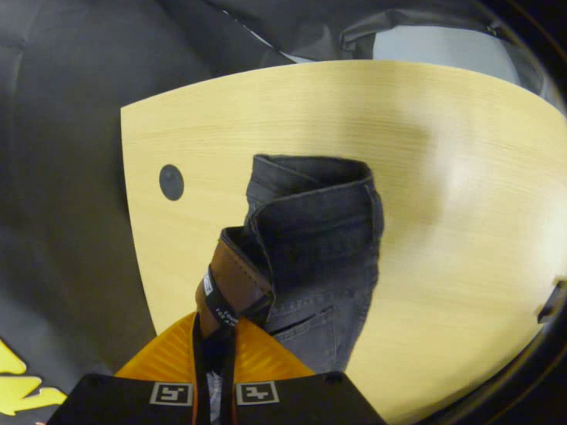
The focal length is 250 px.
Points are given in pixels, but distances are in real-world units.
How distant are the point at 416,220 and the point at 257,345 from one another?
168 millimetres

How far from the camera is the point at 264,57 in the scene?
618 mm

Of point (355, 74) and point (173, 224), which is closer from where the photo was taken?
point (355, 74)

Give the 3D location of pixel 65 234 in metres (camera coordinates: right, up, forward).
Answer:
(-0.326, -0.039, 0.269)

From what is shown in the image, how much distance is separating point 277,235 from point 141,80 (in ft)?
1.378

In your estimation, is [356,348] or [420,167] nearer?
[420,167]

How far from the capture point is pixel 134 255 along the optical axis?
39.2cm

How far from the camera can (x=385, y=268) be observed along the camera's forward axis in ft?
0.711

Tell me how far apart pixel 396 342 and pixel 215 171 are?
1.024 feet

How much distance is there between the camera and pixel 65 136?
9.74 inches

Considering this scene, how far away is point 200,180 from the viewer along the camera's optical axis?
29.3 centimetres

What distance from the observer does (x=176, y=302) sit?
16.27 inches

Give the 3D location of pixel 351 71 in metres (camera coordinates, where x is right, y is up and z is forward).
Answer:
(0.068, 0.132, 0.175)

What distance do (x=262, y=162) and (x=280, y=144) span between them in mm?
27

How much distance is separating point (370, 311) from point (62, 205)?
1.453 ft

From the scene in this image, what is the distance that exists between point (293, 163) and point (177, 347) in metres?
0.190

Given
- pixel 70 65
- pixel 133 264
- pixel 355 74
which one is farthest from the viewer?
pixel 133 264

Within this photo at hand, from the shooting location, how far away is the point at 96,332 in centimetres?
31.3

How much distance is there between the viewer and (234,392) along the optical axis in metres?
0.059

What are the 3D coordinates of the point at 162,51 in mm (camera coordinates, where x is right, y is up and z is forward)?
(-206, 367, 348)

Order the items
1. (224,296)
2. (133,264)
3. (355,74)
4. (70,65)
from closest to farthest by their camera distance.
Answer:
(224,296) → (355,74) → (70,65) → (133,264)

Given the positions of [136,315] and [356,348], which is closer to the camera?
[356,348]

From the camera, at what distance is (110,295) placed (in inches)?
13.68
